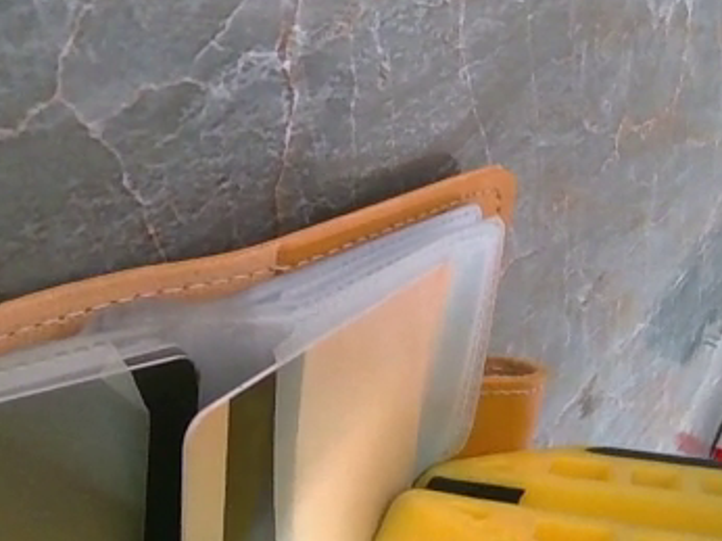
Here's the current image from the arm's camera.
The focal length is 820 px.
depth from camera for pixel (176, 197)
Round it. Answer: Depth: 0.09 m.
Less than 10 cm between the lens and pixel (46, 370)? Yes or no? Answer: Yes
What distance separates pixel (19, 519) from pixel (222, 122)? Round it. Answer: It's about 0.05 m.
